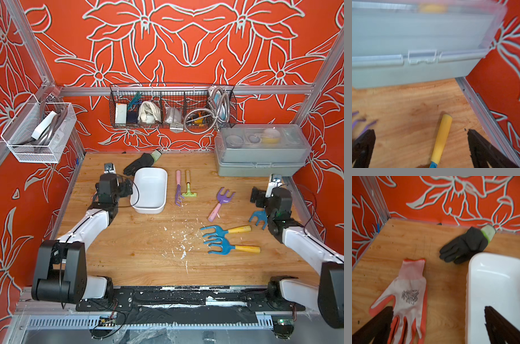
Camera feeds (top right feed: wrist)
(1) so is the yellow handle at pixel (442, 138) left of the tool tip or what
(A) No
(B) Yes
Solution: (A) No
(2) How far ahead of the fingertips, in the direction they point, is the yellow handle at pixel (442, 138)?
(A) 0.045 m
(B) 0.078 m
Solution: (B) 0.078 m
